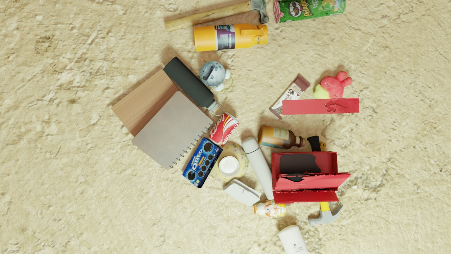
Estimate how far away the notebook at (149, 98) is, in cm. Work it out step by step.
Opposite edges: (122, 122), (172, 81)
Actual size parallel to the image plane ≈ 21.4 cm
Apparent size = √((172 - 122)² + (122 - 81)²) = 65 px
Focal length ≈ 320 px
Depth = focal length × actual size / apparent size = 320 × 21.4 / 65 = 105.4 cm
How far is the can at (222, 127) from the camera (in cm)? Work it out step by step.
Opposite edges: (232, 115), (213, 142)
Actual size parallel to the image plane ≈ 10.8 cm
Apparent size = √((232 - 213)² + (142 - 115)²) = 33 px
Depth = focal length × actual size / apparent size = 320 × 10.8 / 33 = 104.7 cm
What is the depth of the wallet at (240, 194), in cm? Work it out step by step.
Opposite edges: (227, 184), (258, 201)
Actual size parallel to the image plane ≈ 11.9 cm
Apparent size = √((258 - 227)² + (201 - 184)²) = 35 px
Depth = focal length × actual size / apparent size = 320 × 11.9 / 35 = 108.8 cm
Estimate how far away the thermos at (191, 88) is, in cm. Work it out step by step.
Opposite edges: (168, 62), (216, 109)
Actual size parallel to the image plane ≈ 21.7 cm
Apparent size = √((216 - 168)² + (109 - 62)²) = 67 px
Depth = focal length × actual size / apparent size = 320 × 21.7 / 67 = 103.6 cm
